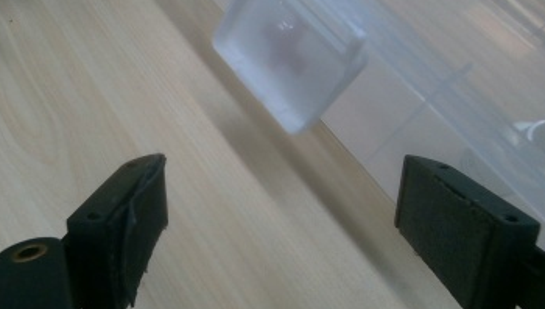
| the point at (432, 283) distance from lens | 19.3 cm |
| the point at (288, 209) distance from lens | 20.1 cm |
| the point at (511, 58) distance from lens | 24.1 cm |
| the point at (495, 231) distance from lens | 7.0 cm |
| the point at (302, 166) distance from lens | 20.9 cm |
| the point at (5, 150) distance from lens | 20.2 cm |
